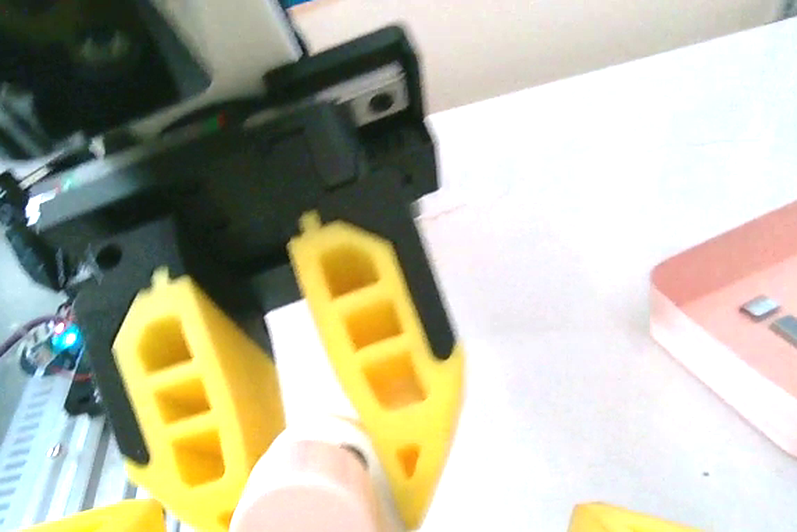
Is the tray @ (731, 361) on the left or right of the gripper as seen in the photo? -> right
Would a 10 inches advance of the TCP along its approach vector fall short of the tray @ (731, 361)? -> no
